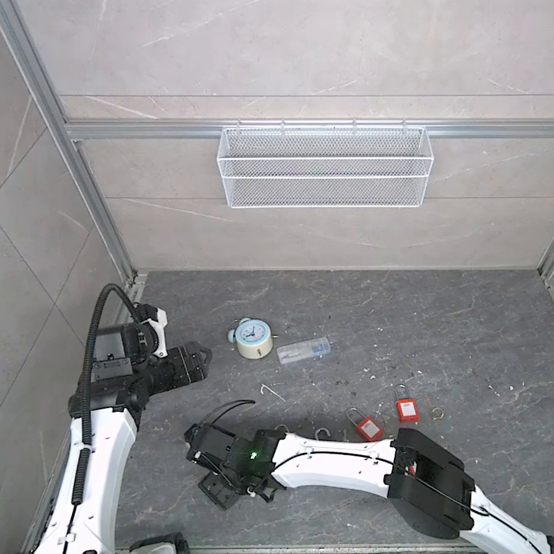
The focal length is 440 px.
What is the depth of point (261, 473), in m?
0.617
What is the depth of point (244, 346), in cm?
103.0
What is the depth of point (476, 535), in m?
0.562
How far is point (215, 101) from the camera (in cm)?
90.3
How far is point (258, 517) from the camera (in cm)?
82.4
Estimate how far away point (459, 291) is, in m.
1.195
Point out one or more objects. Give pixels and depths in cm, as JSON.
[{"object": "white wire basket", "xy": [250, 178], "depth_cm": 101.2}]
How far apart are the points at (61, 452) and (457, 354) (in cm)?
92.7
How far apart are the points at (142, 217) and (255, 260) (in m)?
0.317
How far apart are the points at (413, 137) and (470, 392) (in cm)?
57.6
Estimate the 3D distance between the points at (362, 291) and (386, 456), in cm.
68.5
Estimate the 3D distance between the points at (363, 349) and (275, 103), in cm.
58.4
